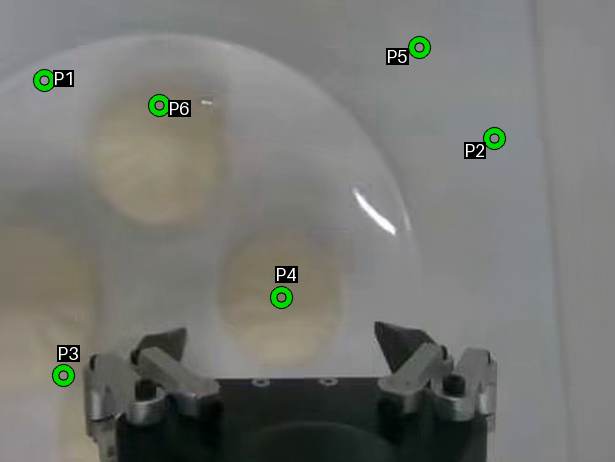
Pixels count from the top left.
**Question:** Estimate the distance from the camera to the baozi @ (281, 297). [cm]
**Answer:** 31.9 centimetres

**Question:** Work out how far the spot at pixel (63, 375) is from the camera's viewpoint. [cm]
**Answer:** 25.5 centimetres

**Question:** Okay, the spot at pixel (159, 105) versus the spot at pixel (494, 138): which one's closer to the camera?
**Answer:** the spot at pixel (159, 105)

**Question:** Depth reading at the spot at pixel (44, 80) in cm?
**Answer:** 24.4 centimetres

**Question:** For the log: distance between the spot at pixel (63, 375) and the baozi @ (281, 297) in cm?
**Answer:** 14.1 centimetres

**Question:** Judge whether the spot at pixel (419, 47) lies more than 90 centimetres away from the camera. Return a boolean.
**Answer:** false

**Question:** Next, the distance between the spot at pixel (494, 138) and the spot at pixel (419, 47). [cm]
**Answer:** 10.3 centimetres

